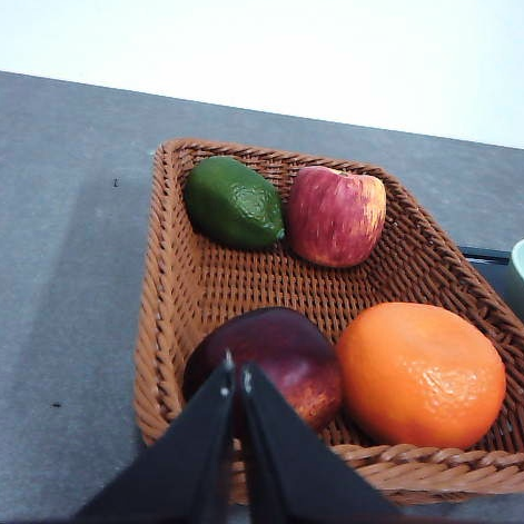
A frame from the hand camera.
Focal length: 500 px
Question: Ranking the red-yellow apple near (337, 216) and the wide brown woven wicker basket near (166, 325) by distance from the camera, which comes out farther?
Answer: red-yellow apple

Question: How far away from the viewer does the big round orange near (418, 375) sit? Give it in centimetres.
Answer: 21.5

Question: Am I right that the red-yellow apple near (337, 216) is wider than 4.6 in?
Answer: No.

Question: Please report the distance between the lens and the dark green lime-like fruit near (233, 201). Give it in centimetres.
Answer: 34.8

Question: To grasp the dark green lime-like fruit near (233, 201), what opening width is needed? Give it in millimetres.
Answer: 81

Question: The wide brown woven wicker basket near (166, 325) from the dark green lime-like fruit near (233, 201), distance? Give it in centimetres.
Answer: 15.2

